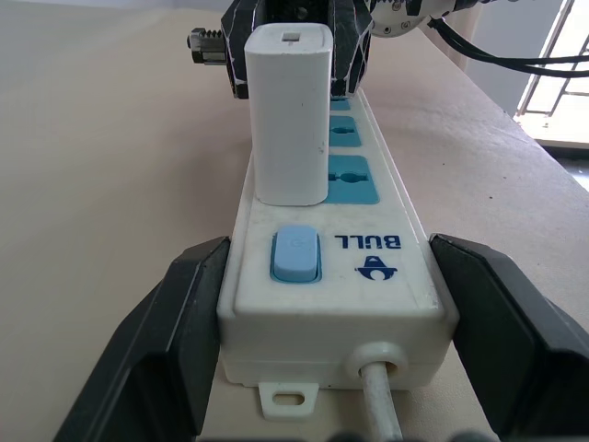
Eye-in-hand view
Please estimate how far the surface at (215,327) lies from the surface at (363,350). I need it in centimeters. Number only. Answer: 3.6
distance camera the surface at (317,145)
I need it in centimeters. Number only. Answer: 10.4
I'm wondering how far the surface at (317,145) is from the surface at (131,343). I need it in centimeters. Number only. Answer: 6.9
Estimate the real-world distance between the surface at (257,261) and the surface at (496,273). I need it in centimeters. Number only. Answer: 5.5
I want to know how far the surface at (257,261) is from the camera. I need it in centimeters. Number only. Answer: 9.5
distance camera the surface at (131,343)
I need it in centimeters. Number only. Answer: 6.2
